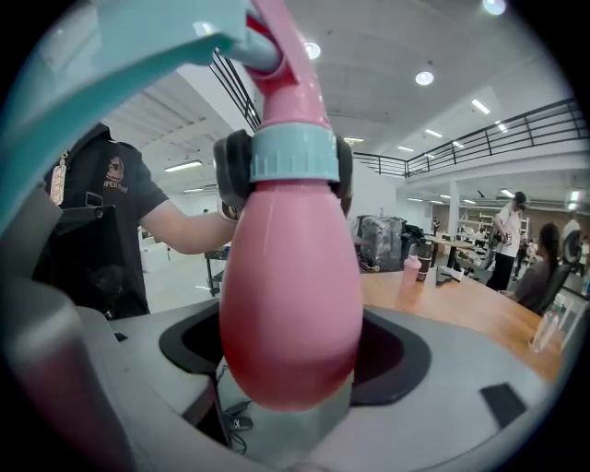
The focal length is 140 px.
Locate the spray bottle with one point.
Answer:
[290,277]

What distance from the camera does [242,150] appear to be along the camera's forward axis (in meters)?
0.060

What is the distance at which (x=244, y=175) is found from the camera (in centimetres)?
6.3

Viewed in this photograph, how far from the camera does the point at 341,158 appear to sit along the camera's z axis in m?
0.067

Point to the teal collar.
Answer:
[295,153]

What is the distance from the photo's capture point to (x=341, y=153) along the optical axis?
6.6 centimetres
